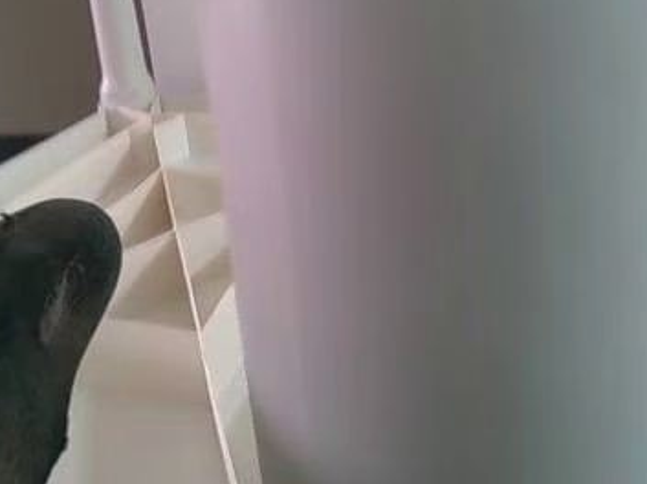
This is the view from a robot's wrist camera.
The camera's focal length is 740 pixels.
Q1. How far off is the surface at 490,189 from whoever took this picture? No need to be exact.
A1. Seen from the camera, the surface at 490,189 lies at a depth of 0.06 meters.

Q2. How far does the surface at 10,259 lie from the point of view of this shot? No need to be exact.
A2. In this image, the depth of the surface at 10,259 is roughly 0.07 meters.

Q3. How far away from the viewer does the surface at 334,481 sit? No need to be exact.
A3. Relative to the camera, the surface at 334,481 sits at a depth of 0.07 meters.

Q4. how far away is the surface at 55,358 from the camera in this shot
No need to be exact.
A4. The surface at 55,358 is at a depth of 0.07 meters.

